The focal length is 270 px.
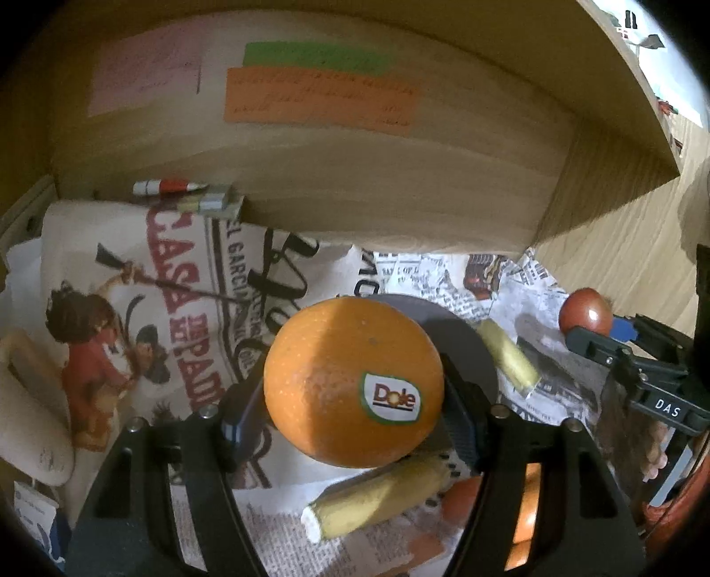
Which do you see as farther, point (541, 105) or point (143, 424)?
point (541, 105)

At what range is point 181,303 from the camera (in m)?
0.201

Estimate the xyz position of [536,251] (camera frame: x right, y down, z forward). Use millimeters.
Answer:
(351, -68, 439)

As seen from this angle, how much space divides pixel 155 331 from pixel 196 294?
5.8cm

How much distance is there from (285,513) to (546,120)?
56.6 centimetres

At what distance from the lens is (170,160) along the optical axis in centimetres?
22.3

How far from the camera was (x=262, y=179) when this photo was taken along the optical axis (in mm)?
277

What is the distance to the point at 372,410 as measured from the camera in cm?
7.3

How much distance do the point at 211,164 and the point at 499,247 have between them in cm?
46.7

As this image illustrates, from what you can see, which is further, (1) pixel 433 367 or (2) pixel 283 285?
(2) pixel 283 285

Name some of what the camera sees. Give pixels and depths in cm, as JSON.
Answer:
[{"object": "orange", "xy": [354, 382], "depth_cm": 7.4}, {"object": "dark plate", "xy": [466, 351], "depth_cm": 29.4}]

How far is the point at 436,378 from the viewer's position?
0.285 ft

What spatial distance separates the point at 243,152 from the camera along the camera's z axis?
249 millimetres

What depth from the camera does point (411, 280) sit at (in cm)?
40.0

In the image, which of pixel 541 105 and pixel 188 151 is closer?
pixel 188 151

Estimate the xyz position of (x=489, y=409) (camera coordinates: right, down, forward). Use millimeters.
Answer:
(43, 40, 74)

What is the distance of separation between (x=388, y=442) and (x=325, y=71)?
302mm

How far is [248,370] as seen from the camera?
240 millimetres
